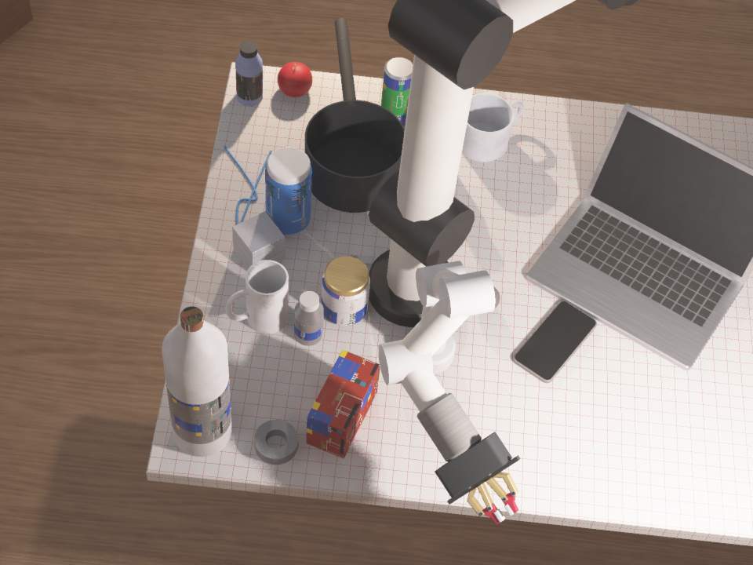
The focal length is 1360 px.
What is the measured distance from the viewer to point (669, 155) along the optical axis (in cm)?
220.9

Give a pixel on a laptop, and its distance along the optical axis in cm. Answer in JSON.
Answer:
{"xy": [656, 239], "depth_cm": 227.4}

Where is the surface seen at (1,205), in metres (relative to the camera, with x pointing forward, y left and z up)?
(3.069, 0.846, 0.172)

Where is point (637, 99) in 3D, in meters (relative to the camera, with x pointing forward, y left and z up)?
(3.374, -0.646, 0.454)

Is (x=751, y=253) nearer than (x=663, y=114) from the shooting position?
Yes

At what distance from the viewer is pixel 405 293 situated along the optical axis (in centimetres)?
213.4

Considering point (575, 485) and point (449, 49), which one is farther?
point (575, 485)

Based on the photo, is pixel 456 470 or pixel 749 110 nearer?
pixel 456 470

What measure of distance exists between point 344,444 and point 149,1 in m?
1.84

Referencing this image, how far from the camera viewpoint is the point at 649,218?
2270 millimetres

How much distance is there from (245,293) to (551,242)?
0.53 meters

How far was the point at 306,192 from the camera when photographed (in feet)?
7.13

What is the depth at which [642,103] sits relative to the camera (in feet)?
11.05

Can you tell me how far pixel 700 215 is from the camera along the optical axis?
2.22 m

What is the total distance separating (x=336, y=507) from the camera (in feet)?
8.84

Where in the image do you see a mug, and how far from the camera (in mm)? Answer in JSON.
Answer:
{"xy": [489, 126], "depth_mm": 2406}

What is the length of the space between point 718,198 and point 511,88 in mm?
1242

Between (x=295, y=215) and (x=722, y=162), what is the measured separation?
27.12 inches

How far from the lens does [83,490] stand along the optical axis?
2684 mm
